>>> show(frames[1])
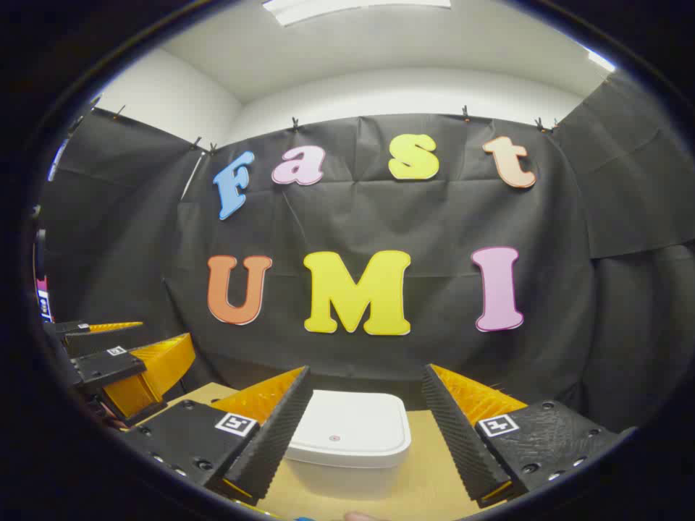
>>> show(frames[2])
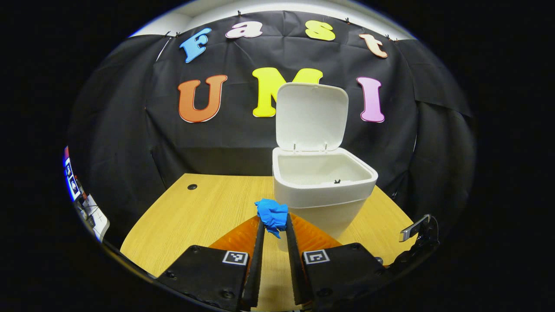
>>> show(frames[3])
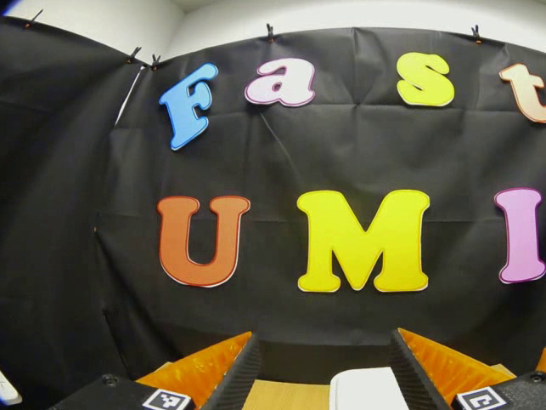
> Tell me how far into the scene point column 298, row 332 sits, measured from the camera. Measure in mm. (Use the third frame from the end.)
740
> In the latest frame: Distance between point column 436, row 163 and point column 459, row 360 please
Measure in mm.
704
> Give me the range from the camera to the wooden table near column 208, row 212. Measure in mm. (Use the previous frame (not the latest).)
441
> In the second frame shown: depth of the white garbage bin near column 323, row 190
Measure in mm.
184
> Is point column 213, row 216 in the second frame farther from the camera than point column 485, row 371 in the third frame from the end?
No.
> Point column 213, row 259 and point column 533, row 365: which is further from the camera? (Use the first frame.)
point column 213, row 259
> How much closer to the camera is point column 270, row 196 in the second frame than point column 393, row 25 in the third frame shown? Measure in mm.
136
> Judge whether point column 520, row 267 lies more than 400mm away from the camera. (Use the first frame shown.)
Yes.
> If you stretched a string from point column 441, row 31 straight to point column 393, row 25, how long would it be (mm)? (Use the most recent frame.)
180
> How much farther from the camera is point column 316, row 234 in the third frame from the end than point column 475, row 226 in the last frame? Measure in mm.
227
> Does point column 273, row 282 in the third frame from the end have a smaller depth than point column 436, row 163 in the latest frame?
No.
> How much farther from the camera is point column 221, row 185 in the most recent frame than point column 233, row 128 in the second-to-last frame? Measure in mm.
108
